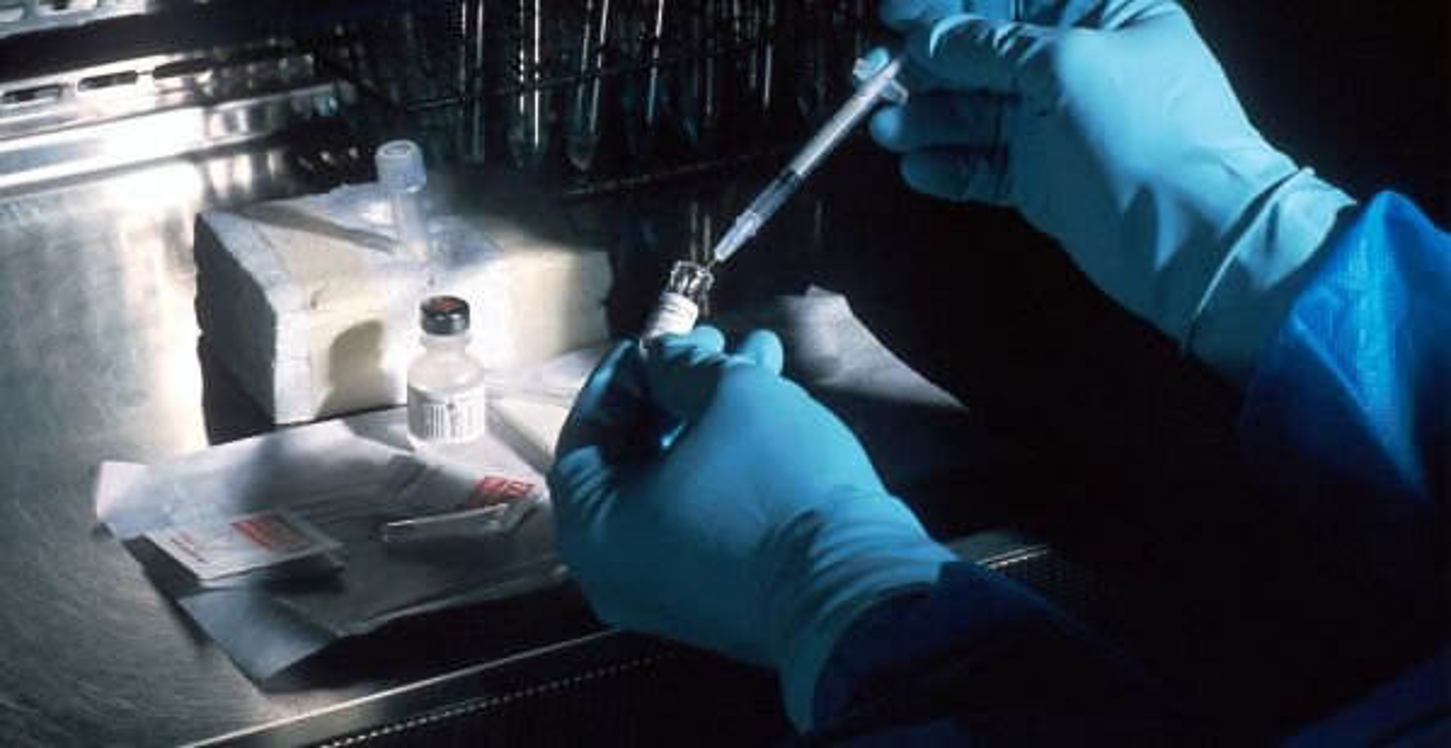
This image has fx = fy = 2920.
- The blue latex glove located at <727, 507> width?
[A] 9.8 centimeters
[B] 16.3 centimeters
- [A]
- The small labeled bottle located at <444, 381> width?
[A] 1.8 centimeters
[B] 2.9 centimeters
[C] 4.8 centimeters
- [B]
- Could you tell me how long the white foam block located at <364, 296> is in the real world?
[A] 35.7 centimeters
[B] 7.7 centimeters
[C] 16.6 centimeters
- [C]
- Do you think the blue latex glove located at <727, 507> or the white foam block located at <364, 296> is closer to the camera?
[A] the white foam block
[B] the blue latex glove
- [B]
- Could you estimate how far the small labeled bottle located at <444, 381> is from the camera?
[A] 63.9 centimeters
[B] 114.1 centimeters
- [B]
